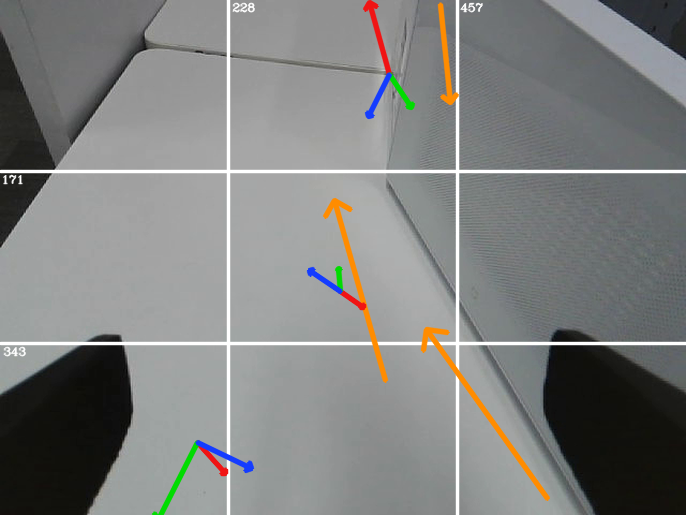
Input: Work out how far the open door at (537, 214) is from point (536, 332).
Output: The straight-line distance between the open door at (537, 214) and point (536, 332) is 6.9 cm.
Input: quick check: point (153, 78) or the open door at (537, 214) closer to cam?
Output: Depth-wise, of point (153, 78) and the open door at (537, 214), the nearer is the open door at (537, 214).
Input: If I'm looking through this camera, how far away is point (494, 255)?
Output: From the lens, point (494, 255) is about 37.7 cm away.
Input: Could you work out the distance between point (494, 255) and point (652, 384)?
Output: Taking depth into account, point (494, 255) and point (652, 384) are 28.2 cm apart.
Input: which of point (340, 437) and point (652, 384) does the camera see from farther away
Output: Of the pair point (340, 437) and point (652, 384), the one farther out is point (340, 437).
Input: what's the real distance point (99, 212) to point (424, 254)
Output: The 3D distance between point (99, 212) and point (424, 254) comes to 23.4 cm.
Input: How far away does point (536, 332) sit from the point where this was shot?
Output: By my estimate, point (536, 332) is 35.2 cm from the camera.
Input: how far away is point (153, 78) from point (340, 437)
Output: The distance of point (340, 437) from point (153, 78) is about 39.7 cm.
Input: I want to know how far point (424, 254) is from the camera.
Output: The distance from the camera to point (424, 254) comes out to 46.3 cm.
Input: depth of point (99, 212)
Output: Point (99, 212) has a depth from the camera of 46.7 cm.
